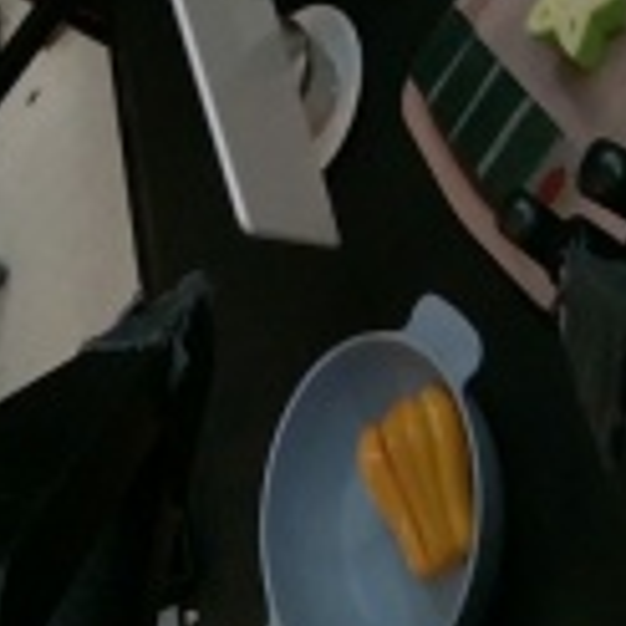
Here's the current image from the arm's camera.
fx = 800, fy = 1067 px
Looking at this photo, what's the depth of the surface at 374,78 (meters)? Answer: Its depth is about 0.490 meters.
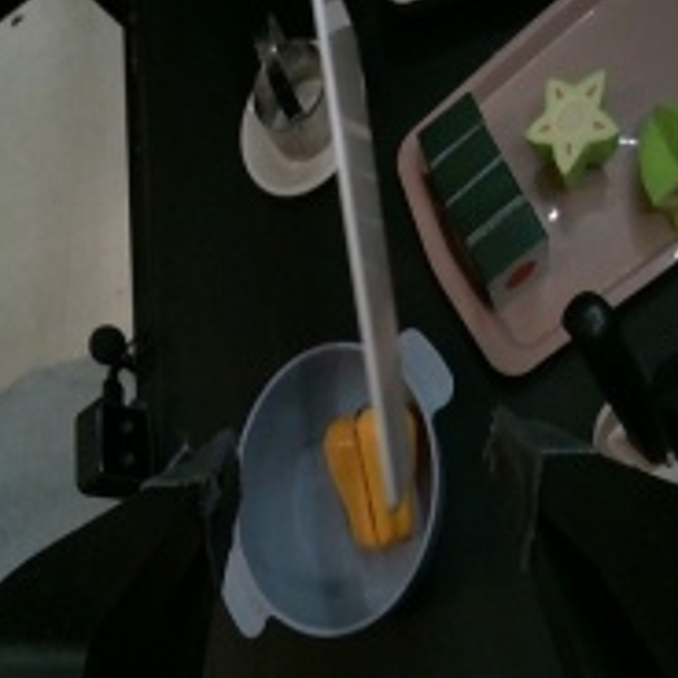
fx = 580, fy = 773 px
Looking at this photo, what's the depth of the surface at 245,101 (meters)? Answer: Its depth is about 0.492 meters.
